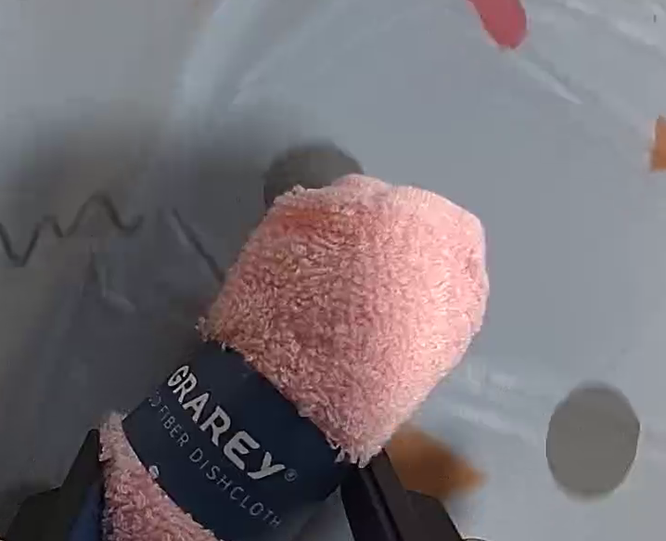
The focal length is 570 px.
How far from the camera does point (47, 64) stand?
0.492ft

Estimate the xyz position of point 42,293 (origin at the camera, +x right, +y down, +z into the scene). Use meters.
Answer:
(-0.074, 0.006, 0.132)

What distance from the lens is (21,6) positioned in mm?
155

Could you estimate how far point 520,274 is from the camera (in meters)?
0.149

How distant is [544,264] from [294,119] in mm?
79

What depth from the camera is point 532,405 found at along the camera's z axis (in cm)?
14.0

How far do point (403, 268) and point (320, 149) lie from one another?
0.202ft

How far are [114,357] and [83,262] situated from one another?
27 millimetres

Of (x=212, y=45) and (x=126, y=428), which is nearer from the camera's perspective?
(x=126, y=428)

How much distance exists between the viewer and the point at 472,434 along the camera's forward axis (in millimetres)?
136

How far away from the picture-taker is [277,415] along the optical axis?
0.092m

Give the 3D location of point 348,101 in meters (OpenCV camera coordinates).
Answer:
(0.005, -0.047, 0.156)

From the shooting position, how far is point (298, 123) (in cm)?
15.2

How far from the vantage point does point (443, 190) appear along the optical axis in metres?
0.152

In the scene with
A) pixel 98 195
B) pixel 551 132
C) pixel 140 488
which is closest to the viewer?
pixel 140 488

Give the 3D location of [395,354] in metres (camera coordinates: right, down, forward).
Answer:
(0.011, 0.014, 0.097)

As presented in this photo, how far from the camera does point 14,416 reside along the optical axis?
4.84 inches

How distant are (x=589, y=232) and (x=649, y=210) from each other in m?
0.027

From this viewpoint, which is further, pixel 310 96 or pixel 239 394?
pixel 310 96

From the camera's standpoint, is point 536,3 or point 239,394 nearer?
point 239,394

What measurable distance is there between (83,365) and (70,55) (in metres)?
0.095

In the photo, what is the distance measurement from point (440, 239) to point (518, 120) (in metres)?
0.075

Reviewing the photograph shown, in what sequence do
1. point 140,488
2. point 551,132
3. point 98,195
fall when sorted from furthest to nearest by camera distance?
point 551,132
point 98,195
point 140,488
